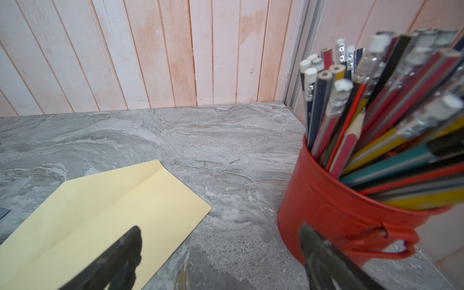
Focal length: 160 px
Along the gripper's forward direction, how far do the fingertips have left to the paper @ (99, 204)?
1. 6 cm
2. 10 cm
2
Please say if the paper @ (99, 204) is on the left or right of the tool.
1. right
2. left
2
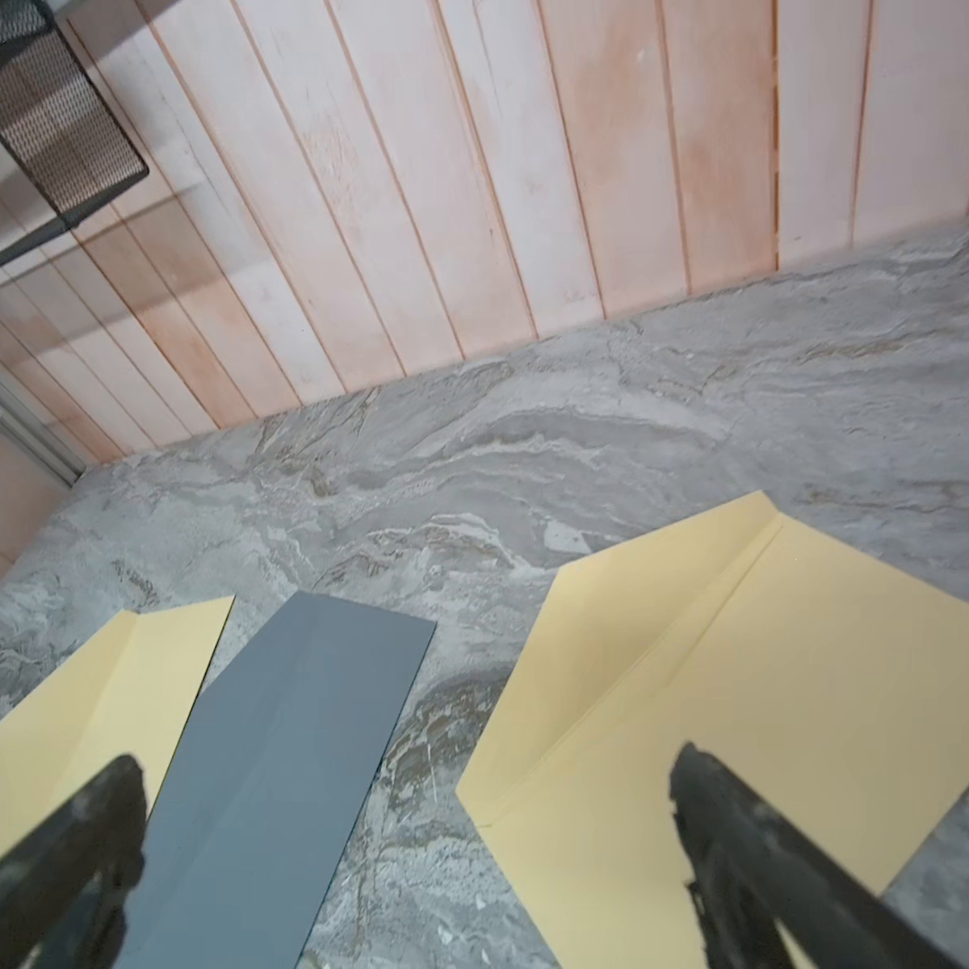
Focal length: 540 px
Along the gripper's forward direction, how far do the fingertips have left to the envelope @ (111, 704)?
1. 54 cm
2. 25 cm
2
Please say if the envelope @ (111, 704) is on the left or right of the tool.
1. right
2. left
2
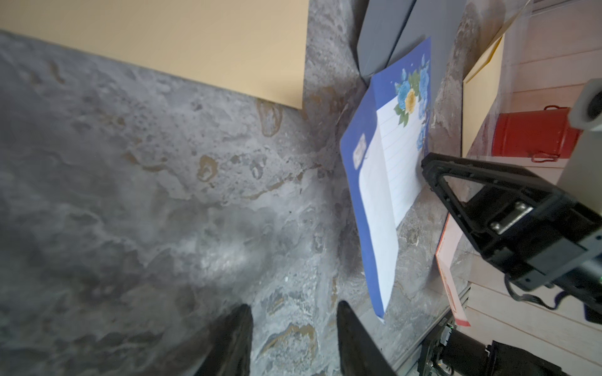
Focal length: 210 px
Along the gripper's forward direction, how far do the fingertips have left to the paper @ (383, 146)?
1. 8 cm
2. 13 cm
1
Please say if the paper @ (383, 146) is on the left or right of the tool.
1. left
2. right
2
